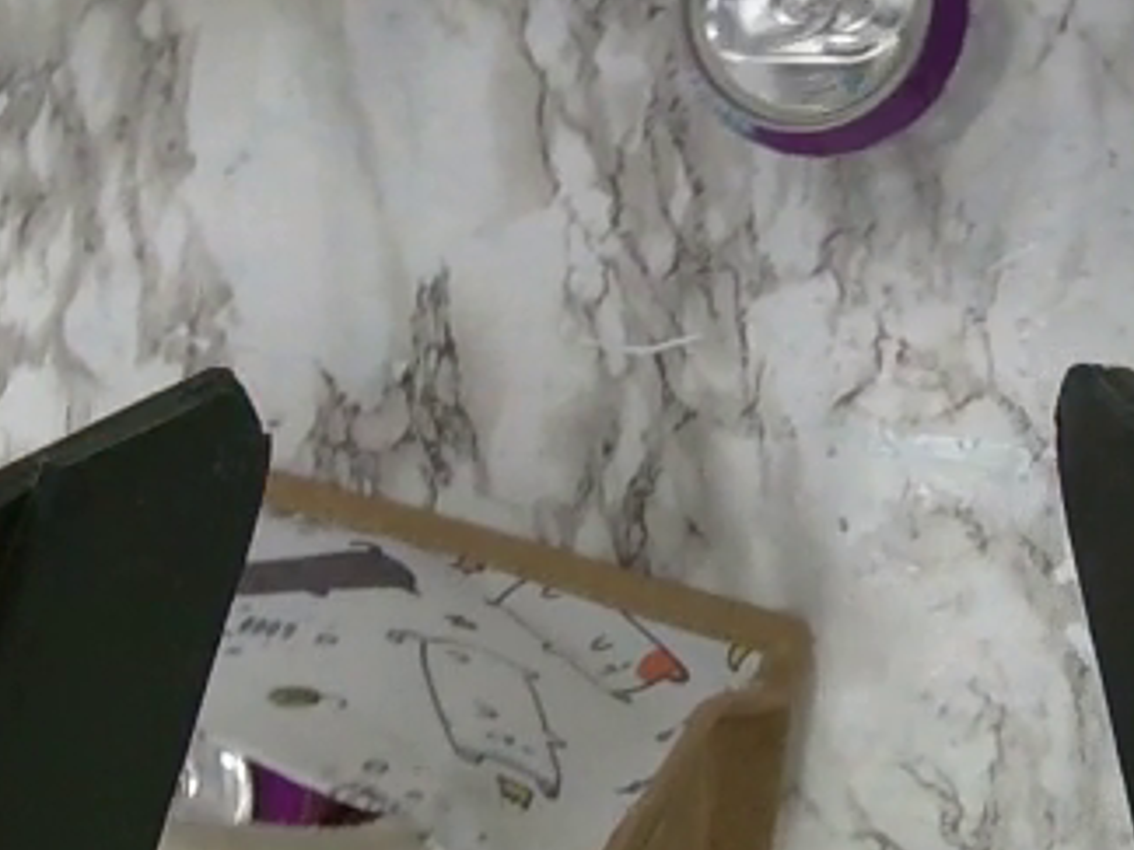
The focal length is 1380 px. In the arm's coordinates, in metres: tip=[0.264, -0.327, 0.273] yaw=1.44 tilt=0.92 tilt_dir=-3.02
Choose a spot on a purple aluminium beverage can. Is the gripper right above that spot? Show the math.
Purple aluminium beverage can: pixel (817, 5)
Where the gripper would land: (969, 295)
Gap right in the image: about -0.016 m
Gap up in the image: about 0.065 m
Image right, in the arm's axes = (cos(yaw), sin(yaw)) = (cos(1.44), sin(1.44)) = (0.130, 0.991)
Image up, in the arm's axes = (-sin(yaw), cos(yaw)) = (-0.991, 0.130)
Move = gap right * image right + gap up * image up = -0.016 * (0.130, 0.991) + 0.065 * (-0.991, 0.130) = (-0.066, -0.007) m
Goal = tip + move = (0.264, -0.327) + (-0.066, -0.007) = (0.198, -0.334) m
Length of the move = sqrt((-0.066)^2 + (-0.007)^2) = 0.066 m
Lined up (within 0.02 m)? 0.066 >= 0.02, so no
